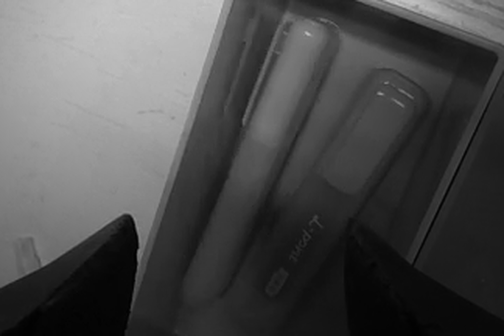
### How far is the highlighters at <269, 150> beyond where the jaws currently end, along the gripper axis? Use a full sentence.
In the pointing direction, the distance still to close between the jaws and the highlighters at <269, 150> is 0.063 m.

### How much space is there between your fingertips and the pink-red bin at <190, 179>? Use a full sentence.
From the fingertips, the distance to the pink-red bin at <190, 179> comes to 0.051 m.

